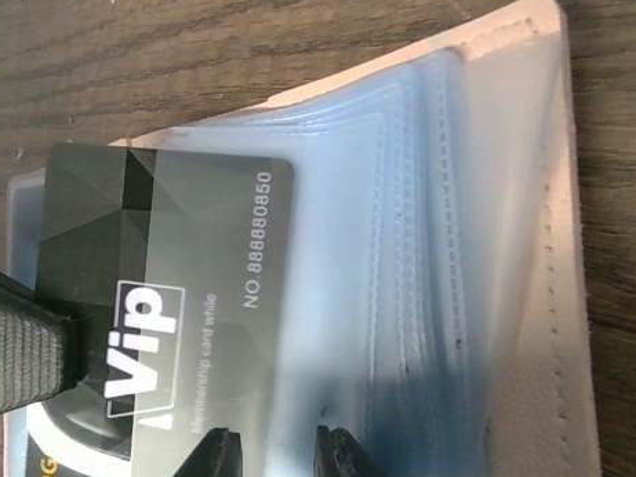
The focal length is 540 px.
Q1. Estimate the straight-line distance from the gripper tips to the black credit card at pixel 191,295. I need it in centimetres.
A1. 3.7

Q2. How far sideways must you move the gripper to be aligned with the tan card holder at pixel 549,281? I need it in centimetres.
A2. right by 3.9

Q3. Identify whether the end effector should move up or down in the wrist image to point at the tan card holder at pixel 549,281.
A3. up

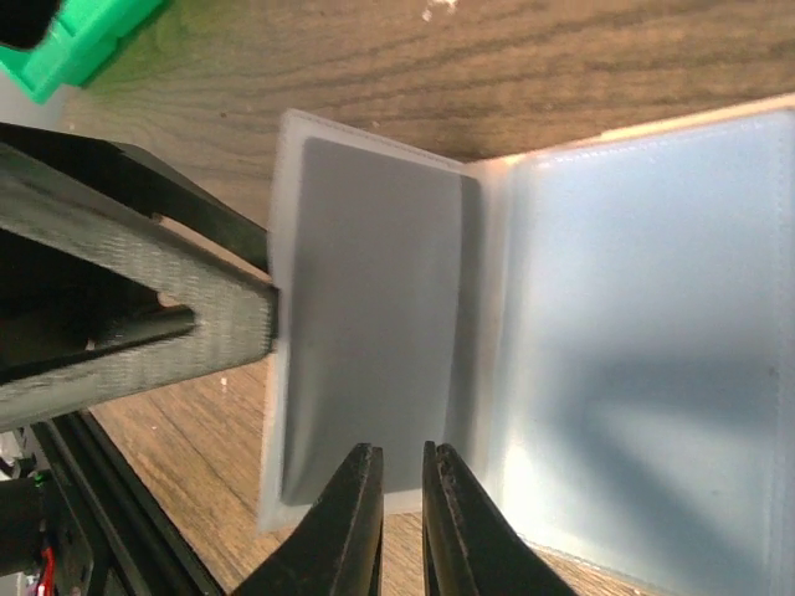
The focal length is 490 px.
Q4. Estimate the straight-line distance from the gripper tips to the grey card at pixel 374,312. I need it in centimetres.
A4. 4.0

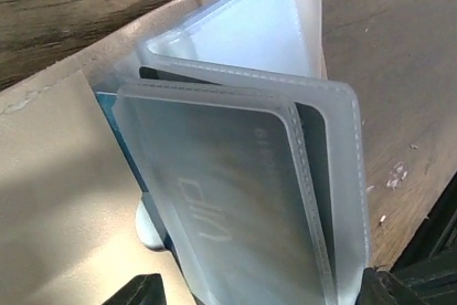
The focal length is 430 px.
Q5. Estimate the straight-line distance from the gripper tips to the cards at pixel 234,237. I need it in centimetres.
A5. 1.8

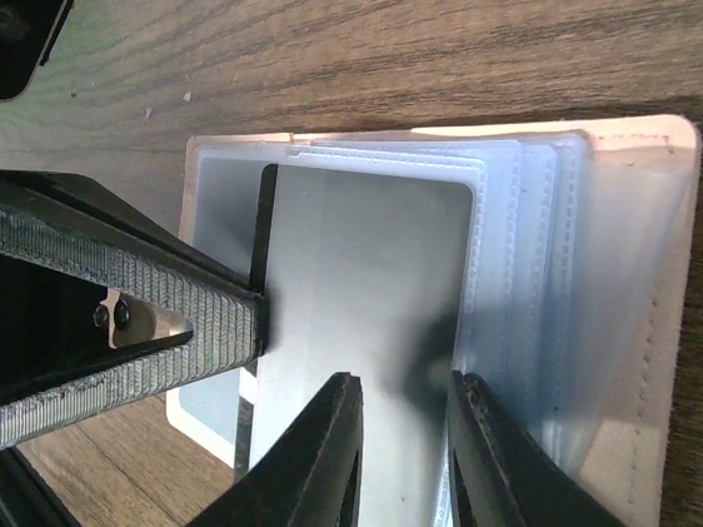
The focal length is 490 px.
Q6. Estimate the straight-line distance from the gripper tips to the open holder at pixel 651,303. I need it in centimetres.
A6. 4.8

